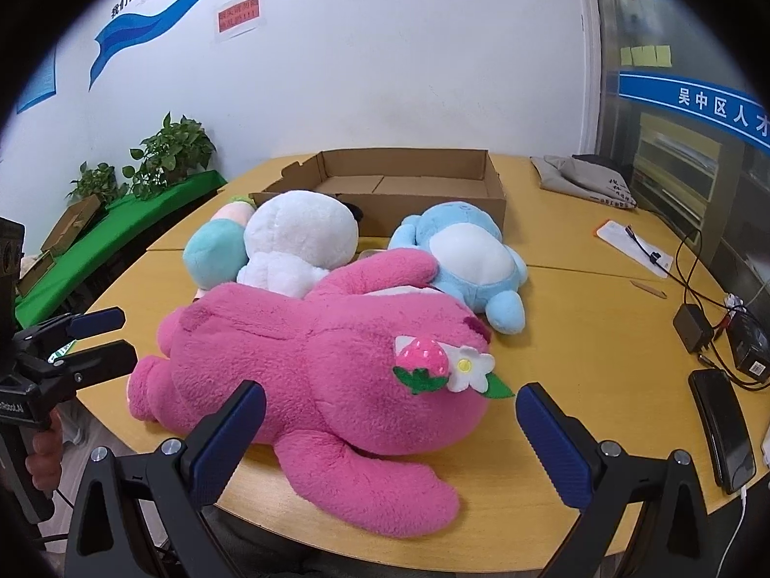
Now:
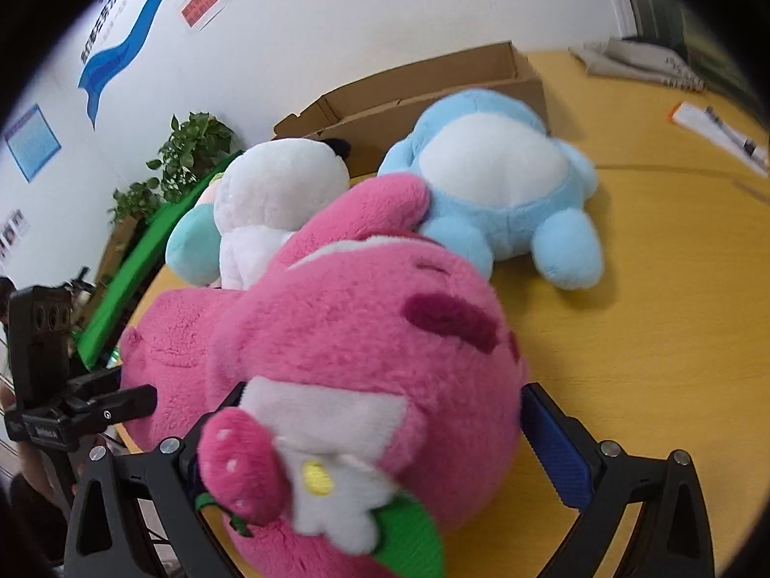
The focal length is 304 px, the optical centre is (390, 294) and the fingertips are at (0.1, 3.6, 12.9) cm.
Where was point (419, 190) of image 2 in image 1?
[434, 264]
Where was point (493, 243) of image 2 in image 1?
[464, 301]
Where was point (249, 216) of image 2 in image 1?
[289, 246]
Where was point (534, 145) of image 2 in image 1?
[498, 251]
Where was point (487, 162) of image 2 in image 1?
[472, 257]
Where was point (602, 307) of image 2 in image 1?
[521, 347]
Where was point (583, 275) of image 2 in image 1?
[513, 327]
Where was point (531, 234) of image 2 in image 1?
[487, 301]
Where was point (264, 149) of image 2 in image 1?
[307, 198]
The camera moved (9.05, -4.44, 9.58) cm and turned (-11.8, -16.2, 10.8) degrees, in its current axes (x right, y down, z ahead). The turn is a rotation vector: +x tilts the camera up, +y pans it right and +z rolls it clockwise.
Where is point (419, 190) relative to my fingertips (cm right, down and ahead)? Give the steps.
Same point in image 1: (434, 264)
Lens distortion: small
With the camera's turn undone = (434, 264) rotated by (11.8, 16.2, -10.8) degrees = (518, 175)
Disparity in x = 518 - 419 = 99 px
Pixels from centre = 518 - 390 = 128 px
Depth = (focal length * move right - pixels from centre * move ahead) / disparity = (304 * 9.05 - 128 * 9.58) / 99 = (2751.2 - 1226.24) / 99 = 1524.96 / 99 = 15.4 cm
Right of the camera ≈ 1.5 cm
Down from the camera ≈ -5.5 cm
From the fingertips = (right, down, depth) - fingertips = (1.5, -5.5, 15.4) - (0.1, 3.6, 12.9) = (1.4, -9.1, 2.5) cm
Would the fingertips close on that exact spot? no
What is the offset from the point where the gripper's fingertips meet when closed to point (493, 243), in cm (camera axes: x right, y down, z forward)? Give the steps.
Same point in image 1: (464, 301)
Lens distortion: small
With the camera's turn undone = (464, 301) rotated by (11.8, 16.2, -10.8) degrees = (561, 209)
Disparity in x = 561 - 493 = 68 px
Pixels from centre = 561 - 390 = 171 px
Depth = (focal length * move right - pixels from centre * move ahead) / disparity = (304 * 9.05 - 171 * 9.58) / 68 = (2751.2 - 1638.18) / 68 = 1113.02 / 68 = 16.4 cm
Right of the camera ≈ 5.8 cm
Down from the camera ≈ -2.9 cm
From the fingertips = (right, down, depth) - fingertips = (5.8, -2.9, 16.4) - (0.1, 3.6, 12.9) = (5.7, -6.5, 3.5) cm
Would the fingertips close on that exact spot? no
